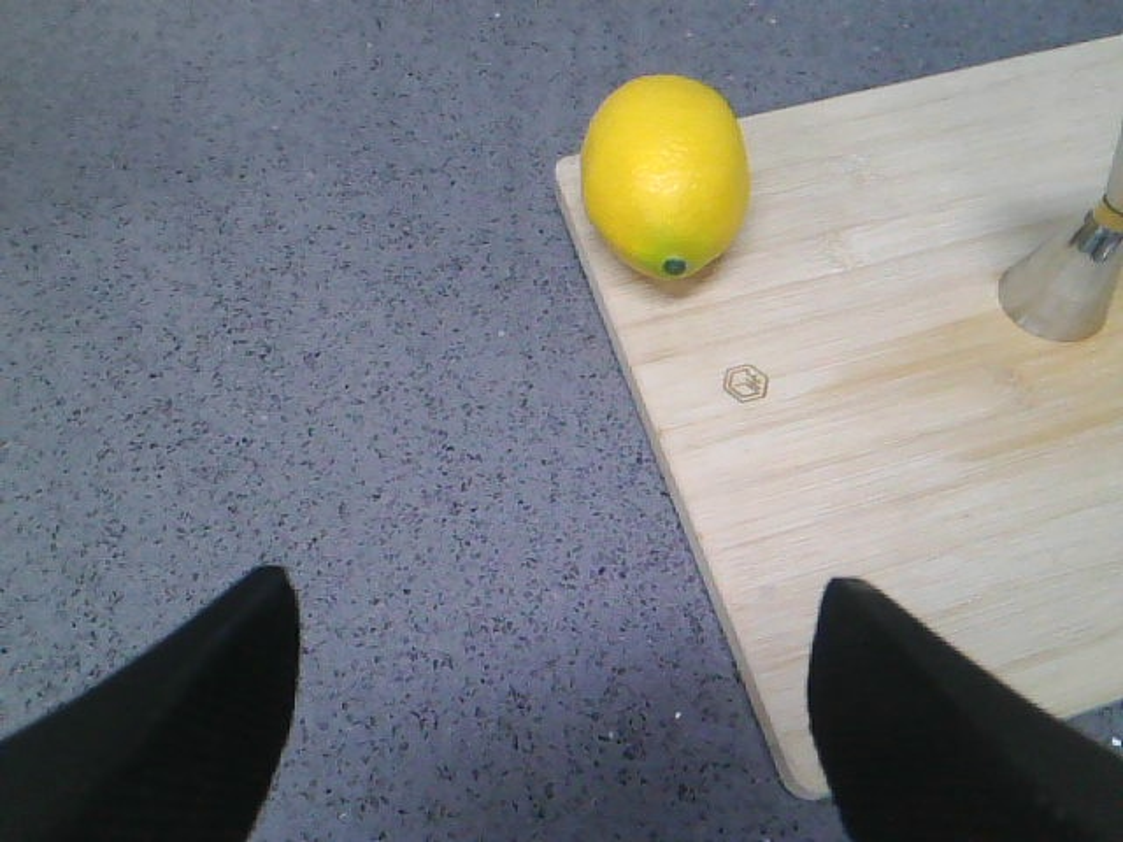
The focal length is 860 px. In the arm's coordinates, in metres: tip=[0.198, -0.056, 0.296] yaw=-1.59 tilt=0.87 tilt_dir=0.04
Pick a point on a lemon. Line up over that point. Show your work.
Lemon: at (664, 158)
Where the gripper would land: (574, 772)
Gap right in the picture ≈ 0.030 m
Gap up in the picture ≈ 0.196 m
Picture right, in the arm's axes = (cos(yaw), sin(yaw)) = (cos(-1.59), sin(-1.59)) = (-0.019, -1.000)
Picture up, in the arm's axes = (-sin(yaw), cos(yaw)) = (1.000, -0.019)
Move = gap right × picture right + gap up × picture up = 0.030 × (-0.019, -1.000) + 0.196 × (1.000, -0.019) = (0.195, -0.034) m
Target = tip + move = (0.198, -0.056) + (0.195, -0.034) = (0.393, -0.090) m
Length of the move = √(0.195² + (-0.034)²) = 0.198 m
Already lined up (within 0.02 m)? 0.198 ≥ 0.02, so no
